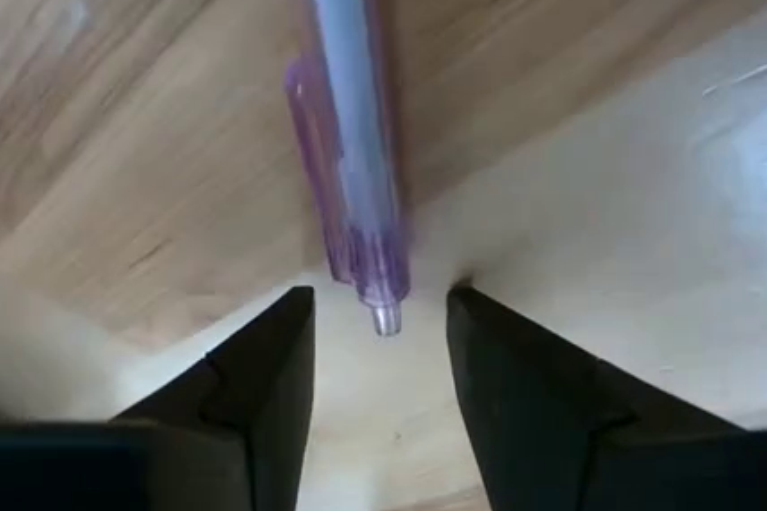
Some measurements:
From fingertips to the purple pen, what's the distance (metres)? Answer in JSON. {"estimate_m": 0.054}
